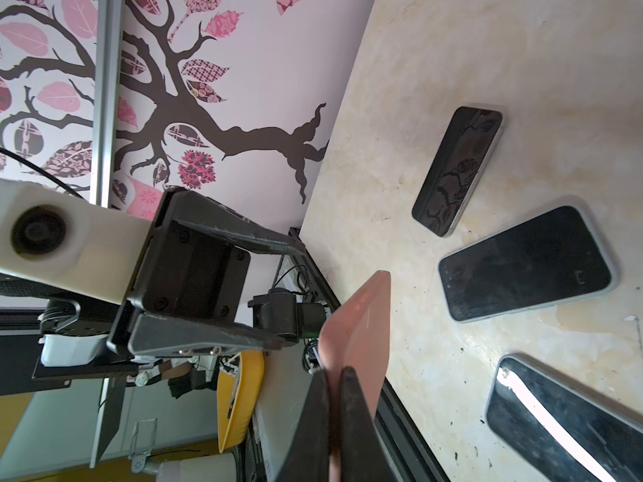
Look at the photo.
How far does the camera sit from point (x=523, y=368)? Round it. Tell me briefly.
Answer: Approximately 24 cm.
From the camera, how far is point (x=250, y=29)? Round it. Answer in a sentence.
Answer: I'd say 55 cm.
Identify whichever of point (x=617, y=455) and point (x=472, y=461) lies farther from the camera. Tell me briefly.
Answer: point (x=472, y=461)
